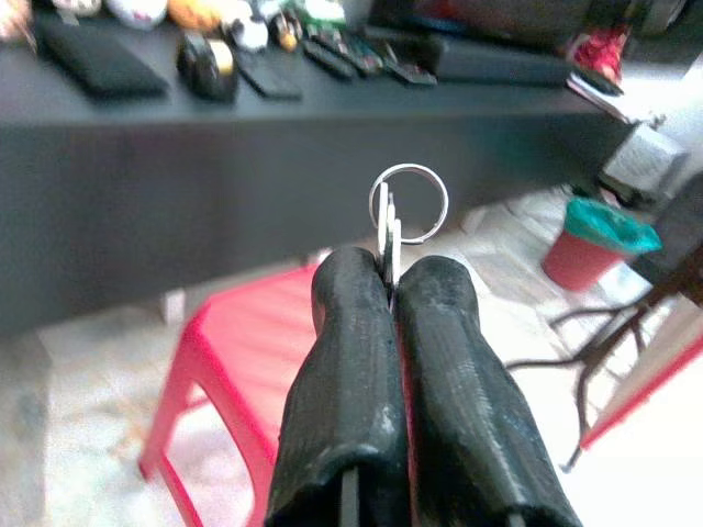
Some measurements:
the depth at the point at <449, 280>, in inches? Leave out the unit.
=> 3.5
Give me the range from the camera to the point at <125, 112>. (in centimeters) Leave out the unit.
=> 53.3
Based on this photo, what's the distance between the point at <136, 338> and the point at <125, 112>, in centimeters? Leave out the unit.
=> 56.1
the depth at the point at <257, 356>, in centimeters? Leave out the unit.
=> 48.4
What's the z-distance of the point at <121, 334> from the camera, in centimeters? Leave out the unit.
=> 93.6
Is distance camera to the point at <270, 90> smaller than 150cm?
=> yes
